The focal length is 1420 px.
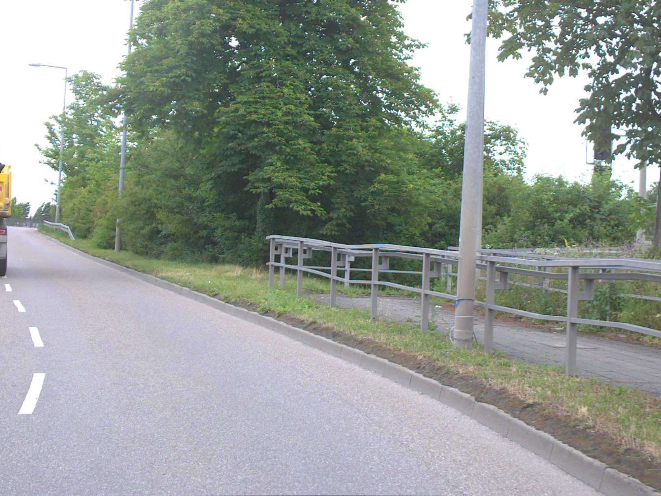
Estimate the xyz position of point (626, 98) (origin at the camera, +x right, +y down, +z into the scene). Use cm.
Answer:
(465, -233, 2229)

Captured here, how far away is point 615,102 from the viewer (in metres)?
22.3

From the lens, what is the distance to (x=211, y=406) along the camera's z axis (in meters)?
11.9

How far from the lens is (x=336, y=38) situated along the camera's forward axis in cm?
3510

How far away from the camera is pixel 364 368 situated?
49.1 feet

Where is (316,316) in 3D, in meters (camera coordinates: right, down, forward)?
(-0.19, 0.94, 19.41)

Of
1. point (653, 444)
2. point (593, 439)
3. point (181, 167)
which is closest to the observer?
point (653, 444)

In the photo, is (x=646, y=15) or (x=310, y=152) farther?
(x=310, y=152)

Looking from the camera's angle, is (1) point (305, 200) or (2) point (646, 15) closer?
(2) point (646, 15)

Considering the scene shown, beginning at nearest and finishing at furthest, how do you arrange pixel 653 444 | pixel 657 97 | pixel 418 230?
pixel 653 444
pixel 657 97
pixel 418 230

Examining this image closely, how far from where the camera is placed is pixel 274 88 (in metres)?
33.6

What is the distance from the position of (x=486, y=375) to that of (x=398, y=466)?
10.8 ft

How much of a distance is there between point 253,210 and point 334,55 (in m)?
5.88

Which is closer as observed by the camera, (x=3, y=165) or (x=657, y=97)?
(x=657, y=97)

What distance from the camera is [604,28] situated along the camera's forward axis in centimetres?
2341

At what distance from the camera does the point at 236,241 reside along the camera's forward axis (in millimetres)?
37941

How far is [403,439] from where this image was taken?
10.2 m

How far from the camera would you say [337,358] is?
635 inches

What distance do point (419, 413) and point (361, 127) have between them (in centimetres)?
2309

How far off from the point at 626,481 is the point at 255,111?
2603 cm

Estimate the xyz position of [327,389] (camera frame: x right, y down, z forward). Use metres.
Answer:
(-0.03, 1.31, 13.13)

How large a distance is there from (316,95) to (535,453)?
24.8 meters

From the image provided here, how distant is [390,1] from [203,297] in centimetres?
1144
